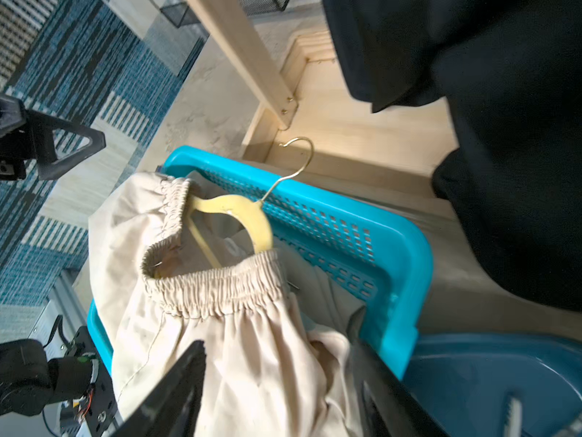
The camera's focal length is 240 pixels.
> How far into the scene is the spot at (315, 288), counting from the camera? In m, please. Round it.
0.27 metres
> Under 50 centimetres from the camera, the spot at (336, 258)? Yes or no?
yes
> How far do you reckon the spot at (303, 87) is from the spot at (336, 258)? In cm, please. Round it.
28 centimetres
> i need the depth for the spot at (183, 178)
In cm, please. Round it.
29 centimetres
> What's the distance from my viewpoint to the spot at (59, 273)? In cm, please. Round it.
61 centimetres
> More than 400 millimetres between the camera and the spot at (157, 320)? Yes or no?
no
